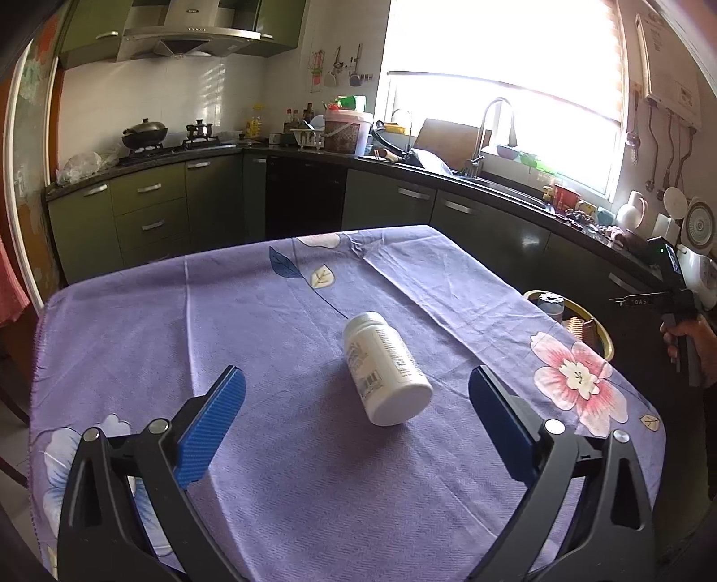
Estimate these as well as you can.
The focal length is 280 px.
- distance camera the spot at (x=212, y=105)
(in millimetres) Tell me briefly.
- Measured from the camera, the spot at (x=212, y=105) is 1536 millimetres away.
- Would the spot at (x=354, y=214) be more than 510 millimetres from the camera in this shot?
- Yes.
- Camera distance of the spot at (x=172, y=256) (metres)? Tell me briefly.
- The distance between the lens and the spot at (x=172, y=256) is 1.400 metres.
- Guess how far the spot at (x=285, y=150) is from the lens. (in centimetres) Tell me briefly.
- Along the camera's viewing axis, the spot at (x=285, y=150) is 126.7 centimetres out.
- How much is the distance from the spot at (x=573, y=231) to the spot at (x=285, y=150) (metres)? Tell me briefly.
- Between the spot at (x=573, y=231) and the spot at (x=285, y=150), the distance is 1.327 metres.
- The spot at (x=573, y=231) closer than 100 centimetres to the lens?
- Yes.
